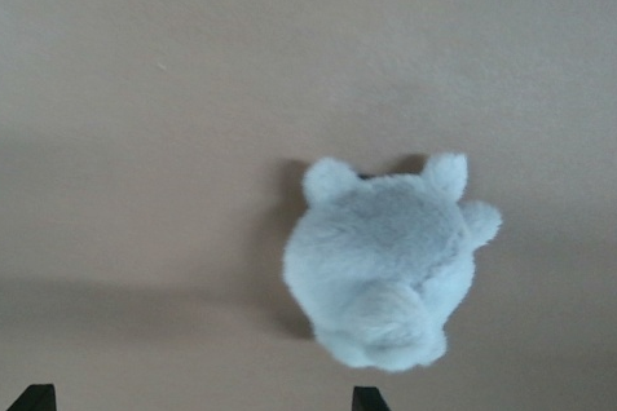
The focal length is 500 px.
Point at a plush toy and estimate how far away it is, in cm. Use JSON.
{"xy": [387, 272], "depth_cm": 19.4}
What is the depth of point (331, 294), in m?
0.20
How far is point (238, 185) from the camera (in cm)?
25.9
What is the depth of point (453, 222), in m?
0.21
